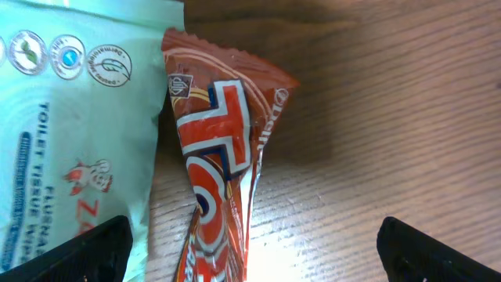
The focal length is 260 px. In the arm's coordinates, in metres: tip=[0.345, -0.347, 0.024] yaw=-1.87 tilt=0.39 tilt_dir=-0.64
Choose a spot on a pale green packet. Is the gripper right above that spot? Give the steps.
Pale green packet: at (84, 81)
Going straight down, the gripper lands at: (241, 204)
Error right in the image ≈ -0.058 m
Error up in the image ≈ 0.054 m
Image right, in the arm's axes = (cos(yaw), sin(yaw)) = (cos(-1.87), sin(-1.87)) = (-0.295, -0.956)
Image up, in the arm's axes = (-sin(yaw), cos(yaw)) = (0.956, -0.295)
Move = error right × image right + error up × image up = -0.058 × (-0.295, -0.956) + 0.054 × (0.956, -0.295) = (0.069, 0.040) m
New position = tip + move = (0.345, -0.347) + (0.069, 0.040) = (0.414, -0.307) m
Length of the move = √(0.069² + 0.040²) = 0.080 m
Lined up (within 0.02 m)? 0.080 ≥ 0.02, so no
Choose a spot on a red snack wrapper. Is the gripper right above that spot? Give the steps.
Red snack wrapper: at (228, 87)
Going straight down, the gripper lands at: (241, 204)
Error right in the image ≈ -0.008 m
Error up in the image ≈ 0.052 m
Image right, in the arm's axes = (cos(yaw), sin(yaw)) = (cos(-1.87), sin(-1.87)) = (-0.295, -0.956)
Image up, in the arm's axes = (-sin(yaw), cos(yaw)) = (0.956, -0.295)
Move = error right × image right + error up × image up = -0.008 × (-0.295, -0.956) + 0.052 × (0.956, -0.295) = (0.052, -0.008) m
New position = tip + move = (0.345, -0.347) + (0.052, -0.008) = (0.397, -0.355) m
Length of the move = √(0.052² + (-0.008)²) = 0.053 m
Lined up (within 0.02 m)? 0.053 ≥ 0.02, so no
